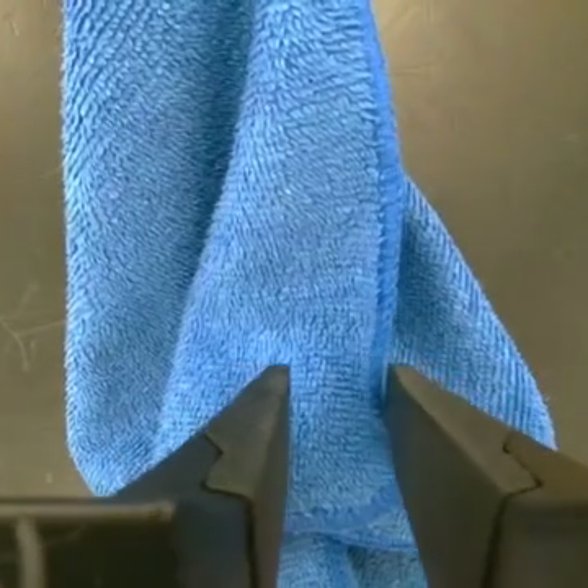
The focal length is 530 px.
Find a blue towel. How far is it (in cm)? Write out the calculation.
Pixel: (263, 253)
Opposite edges: (69, 293), (481, 293)
Size in pixels = 481 - 69 = 412 px
Actual size: about 10.1 cm
Distance = focal length * actual size / size in pixels = 530 * 10.1 / 412 = 13.0 cm
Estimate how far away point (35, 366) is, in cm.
18.4
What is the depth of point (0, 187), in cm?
22.0
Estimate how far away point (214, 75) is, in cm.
12.1
